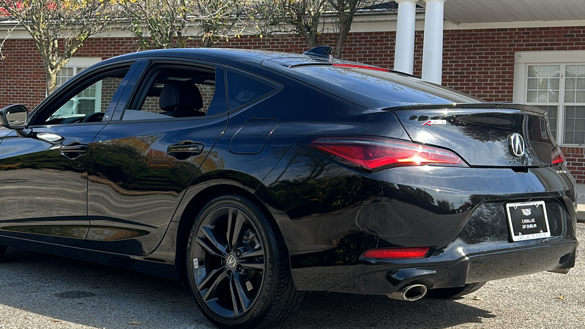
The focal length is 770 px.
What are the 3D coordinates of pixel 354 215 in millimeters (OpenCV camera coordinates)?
(281, 232, 3511)

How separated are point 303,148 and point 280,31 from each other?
12699 millimetres

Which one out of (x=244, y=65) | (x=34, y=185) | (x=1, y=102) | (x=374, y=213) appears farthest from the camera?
(x=1, y=102)

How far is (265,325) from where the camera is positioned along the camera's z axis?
385 cm

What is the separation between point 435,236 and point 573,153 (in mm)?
12134

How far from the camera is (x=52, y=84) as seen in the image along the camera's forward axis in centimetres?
1622

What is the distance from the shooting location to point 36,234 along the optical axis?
5108 millimetres

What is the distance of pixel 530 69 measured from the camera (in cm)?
1527

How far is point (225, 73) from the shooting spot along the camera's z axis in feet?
14.2

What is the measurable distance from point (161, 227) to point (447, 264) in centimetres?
160

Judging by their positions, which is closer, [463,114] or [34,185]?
[463,114]

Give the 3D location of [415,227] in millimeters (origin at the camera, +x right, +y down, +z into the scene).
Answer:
(555, 283, 3503)

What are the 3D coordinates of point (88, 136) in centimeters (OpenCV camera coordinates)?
(-127, -17, 475)

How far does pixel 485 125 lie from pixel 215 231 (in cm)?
147

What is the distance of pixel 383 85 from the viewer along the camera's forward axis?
4.14 metres

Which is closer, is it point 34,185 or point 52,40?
point 34,185

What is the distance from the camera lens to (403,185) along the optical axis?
11.4ft

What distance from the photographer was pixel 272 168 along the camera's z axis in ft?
12.3

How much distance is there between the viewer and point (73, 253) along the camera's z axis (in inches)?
192

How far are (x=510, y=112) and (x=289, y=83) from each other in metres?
1.14

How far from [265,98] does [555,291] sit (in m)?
2.60

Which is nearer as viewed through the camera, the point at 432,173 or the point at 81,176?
the point at 432,173

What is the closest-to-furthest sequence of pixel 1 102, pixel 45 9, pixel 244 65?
pixel 244 65
pixel 45 9
pixel 1 102
